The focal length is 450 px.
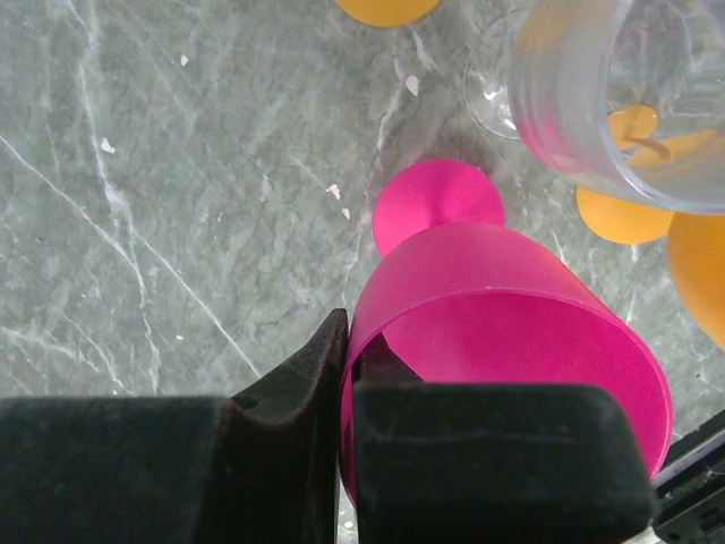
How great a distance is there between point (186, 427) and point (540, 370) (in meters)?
0.142

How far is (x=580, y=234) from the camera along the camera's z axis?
27.8 cm

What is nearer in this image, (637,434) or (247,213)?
(637,434)

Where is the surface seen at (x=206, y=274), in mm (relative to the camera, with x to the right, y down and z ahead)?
(-114, 4, 308)

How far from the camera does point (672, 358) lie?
30.7 cm

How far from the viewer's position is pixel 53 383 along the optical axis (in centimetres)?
35.7

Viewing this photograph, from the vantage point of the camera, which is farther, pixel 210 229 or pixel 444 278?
pixel 210 229

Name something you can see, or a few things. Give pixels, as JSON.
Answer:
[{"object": "pink wine glass", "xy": [486, 306]}, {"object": "clear glass", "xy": [613, 102]}]

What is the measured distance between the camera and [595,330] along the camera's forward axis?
0.132 metres

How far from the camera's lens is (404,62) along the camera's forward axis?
24.8 centimetres

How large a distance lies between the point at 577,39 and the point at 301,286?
0.782 ft

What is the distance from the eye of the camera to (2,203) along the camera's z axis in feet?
0.980

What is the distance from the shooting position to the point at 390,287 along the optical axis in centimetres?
11.9

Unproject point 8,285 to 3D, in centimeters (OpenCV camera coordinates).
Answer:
(-26.6, 1.2, 32.4)

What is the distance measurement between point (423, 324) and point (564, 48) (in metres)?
0.102

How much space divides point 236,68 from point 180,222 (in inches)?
4.15

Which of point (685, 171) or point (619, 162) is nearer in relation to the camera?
point (619, 162)

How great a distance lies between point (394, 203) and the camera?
243mm
